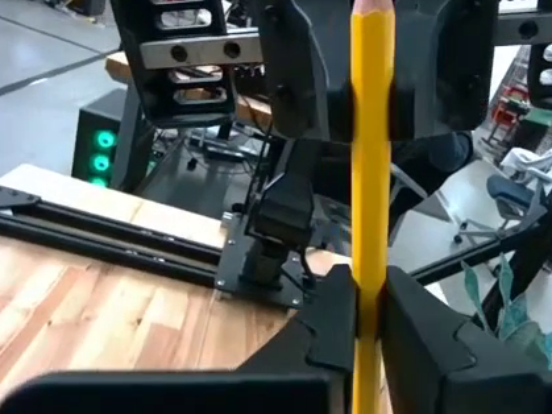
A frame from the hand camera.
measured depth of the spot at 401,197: 2.08 metres
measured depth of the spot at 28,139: 2.77 metres
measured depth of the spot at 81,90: 3.73 metres
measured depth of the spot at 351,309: 0.08 metres
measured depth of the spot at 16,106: 3.10 metres
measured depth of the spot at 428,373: 0.07 metres
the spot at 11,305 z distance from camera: 0.50 metres
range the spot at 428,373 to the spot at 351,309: 0.02 metres
